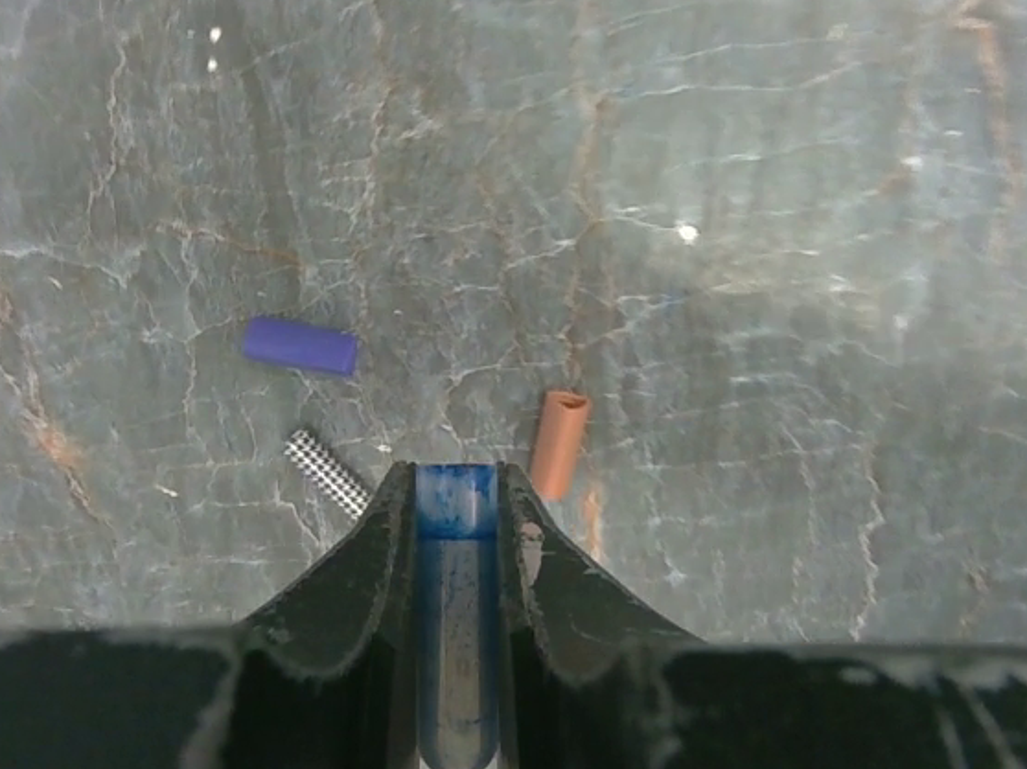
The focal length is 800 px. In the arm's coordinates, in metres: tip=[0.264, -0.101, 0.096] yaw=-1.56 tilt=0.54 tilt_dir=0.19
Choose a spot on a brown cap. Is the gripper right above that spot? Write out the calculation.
Brown cap: pixel (564, 418)
Spot straight below the gripper: (493, 346)
Error right in the image ≈ 0.021 m
Error up in the image ≈ -0.018 m
Image right, in the arm's axes = (cos(yaw), sin(yaw)) = (cos(-1.56), sin(-1.56)) = (0.011, -1.000)
Image up, in the arm's axes = (-sin(yaw), cos(yaw)) = (1.000, 0.011)
Move = error right × image right + error up × image up = 0.021 × (0.011, -1.000) + (-0.018) × (1.000, 0.011) = (-0.018, -0.021) m
Target = tip + move = (0.264, -0.101) + (-0.018, -0.021) = (0.246, -0.122) m
Length of the move = √((-0.018)² + (-0.021)²) = 0.028 m
Lined up (within 0.02 m)? 0.028 ≥ 0.02, so no
